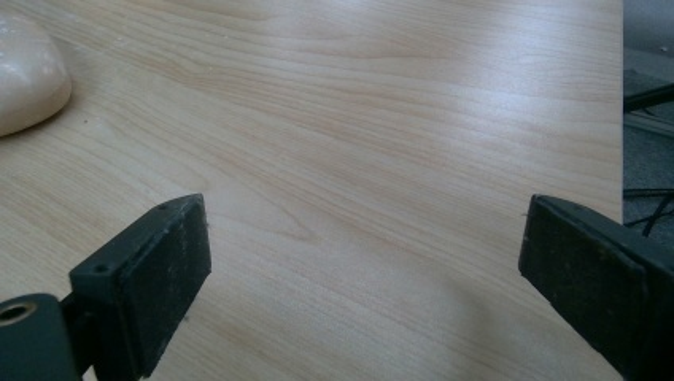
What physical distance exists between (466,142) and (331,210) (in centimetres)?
6.9

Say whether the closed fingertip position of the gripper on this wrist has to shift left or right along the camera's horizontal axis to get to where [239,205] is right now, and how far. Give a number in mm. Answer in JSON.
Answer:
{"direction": "left", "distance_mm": 46}

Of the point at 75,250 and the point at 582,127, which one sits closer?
the point at 75,250

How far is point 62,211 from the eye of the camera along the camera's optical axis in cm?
13.3

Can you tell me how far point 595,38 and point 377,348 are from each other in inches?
8.59

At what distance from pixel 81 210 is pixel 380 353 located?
4.86 inches

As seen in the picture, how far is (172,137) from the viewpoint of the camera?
0.156 metres

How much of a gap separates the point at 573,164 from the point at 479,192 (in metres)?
0.045

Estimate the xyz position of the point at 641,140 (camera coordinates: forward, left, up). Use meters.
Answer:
(0.960, -0.858, 0.143)

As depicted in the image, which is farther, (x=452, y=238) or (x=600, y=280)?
(x=452, y=238)

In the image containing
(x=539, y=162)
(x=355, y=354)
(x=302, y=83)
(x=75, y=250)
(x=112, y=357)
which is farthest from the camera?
(x=302, y=83)

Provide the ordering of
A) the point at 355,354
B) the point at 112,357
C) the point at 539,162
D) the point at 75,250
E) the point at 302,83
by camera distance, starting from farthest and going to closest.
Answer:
the point at 302,83, the point at 539,162, the point at 75,250, the point at 355,354, the point at 112,357

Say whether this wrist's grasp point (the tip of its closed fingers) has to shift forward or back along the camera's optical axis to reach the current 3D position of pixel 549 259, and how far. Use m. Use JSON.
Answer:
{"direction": "back", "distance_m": 0.030}

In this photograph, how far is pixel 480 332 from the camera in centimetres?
10.5

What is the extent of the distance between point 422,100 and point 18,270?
176 millimetres

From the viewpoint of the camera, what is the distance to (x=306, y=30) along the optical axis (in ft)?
0.688

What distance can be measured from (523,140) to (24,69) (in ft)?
0.734

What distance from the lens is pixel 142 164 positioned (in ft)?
0.482

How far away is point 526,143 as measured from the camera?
0.152m

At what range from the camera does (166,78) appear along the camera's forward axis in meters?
0.182

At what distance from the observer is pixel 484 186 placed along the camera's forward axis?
138mm

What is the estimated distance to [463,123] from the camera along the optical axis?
160 mm

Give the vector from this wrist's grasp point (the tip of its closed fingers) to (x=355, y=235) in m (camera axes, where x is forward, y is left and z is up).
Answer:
(0.013, 0.002, -0.008)

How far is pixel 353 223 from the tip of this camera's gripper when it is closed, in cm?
1.7

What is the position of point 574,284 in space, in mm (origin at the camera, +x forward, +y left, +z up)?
(75, -53, -21)

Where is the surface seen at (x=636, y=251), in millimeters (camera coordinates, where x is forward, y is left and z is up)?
(63, -56, -11)
